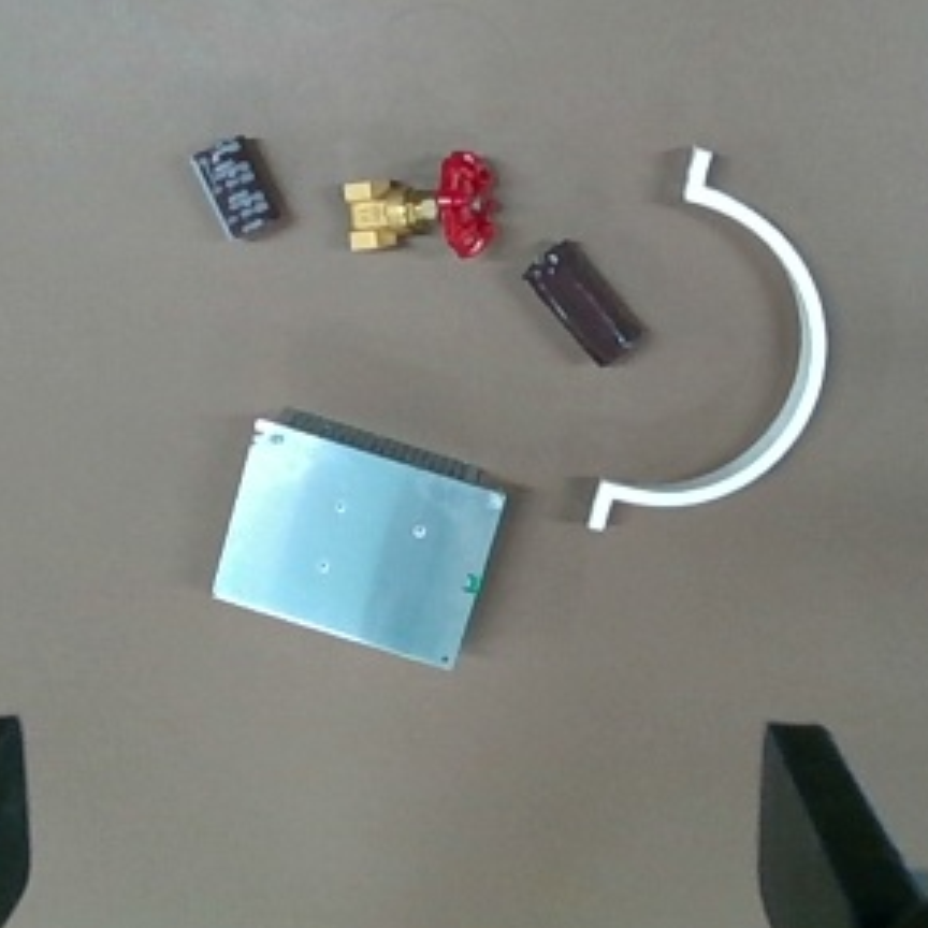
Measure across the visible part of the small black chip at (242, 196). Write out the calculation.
True size ≈ 5.0 cm
Opposite edges: (219, 142), (258, 234)
Size in pixels = sqrt((258 - 219)^2 + (234 - 142)^2) = 100 px
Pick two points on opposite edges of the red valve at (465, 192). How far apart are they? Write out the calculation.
True size ≈ 5.0 cm
Opposite edges: (465, 153), (465, 256)
Size in pixels = 256 - 153 = 103 px
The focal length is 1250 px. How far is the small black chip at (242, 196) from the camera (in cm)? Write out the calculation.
Distance from the camera = focal length * true size / size in pixels = 1250 * 5.0 / 100 = 62.5 cm
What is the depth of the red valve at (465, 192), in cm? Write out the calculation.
Distance from the camera = focal length * true size / size in pixels = 1250 * 5.0 / 103 = 60.7 cm
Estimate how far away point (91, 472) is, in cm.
67.5
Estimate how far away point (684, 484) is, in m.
0.64
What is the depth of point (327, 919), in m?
0.70
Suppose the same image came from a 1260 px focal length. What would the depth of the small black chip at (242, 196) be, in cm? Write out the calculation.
Distance from the camera = focal length * true size / size in pixels = 1260 * 5.0 / 100 = 63.0 cm
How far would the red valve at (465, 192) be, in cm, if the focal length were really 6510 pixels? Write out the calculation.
Distance from the camera = focal length * true size / size in pixels = 6510 * 5.0 / 103 = 316.0 cm
